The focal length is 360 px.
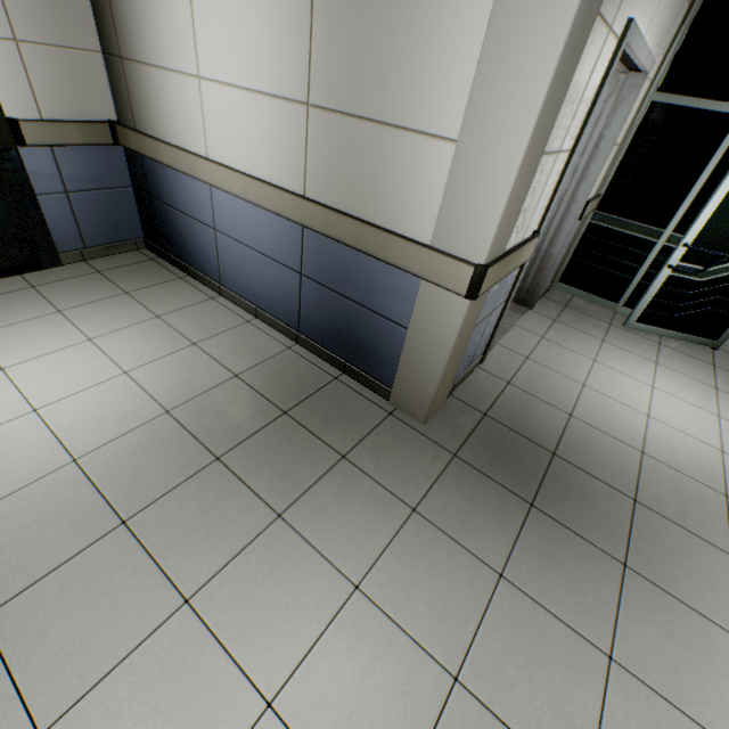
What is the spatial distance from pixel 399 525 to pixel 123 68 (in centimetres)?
389

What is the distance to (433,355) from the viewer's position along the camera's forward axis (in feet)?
7.13

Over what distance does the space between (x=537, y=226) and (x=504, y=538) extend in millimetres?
1951

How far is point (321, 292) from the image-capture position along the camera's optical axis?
2561 mm

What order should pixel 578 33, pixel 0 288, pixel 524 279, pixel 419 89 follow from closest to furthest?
pixel 578 33, pixel 419 89, pixel 0 288, pixel 524 279

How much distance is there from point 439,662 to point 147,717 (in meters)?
1.06

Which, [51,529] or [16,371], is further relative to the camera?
[16,371]

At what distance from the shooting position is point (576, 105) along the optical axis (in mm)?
1834

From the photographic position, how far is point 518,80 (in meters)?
1.38

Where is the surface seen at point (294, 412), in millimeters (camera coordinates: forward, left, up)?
(2385, 458, -317)

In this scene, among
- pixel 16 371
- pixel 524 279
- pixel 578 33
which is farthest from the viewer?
pixel 524 279

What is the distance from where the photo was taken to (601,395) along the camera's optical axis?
3031mm

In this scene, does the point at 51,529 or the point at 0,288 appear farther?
the point at 0,288

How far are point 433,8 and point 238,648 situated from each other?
104 inches

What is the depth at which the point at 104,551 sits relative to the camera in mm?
1594

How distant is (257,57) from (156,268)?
7.41 ft

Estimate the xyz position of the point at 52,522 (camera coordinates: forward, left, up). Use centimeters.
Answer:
(166, 142, -72)

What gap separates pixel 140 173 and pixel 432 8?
9.91ft

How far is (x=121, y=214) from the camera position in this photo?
3.59 metres

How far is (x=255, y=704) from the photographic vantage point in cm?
129

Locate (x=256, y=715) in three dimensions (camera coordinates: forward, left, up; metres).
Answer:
(1.27, 0.37, -1.22)

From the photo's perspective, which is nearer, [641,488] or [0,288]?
[641,488]

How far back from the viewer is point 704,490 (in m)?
2.38
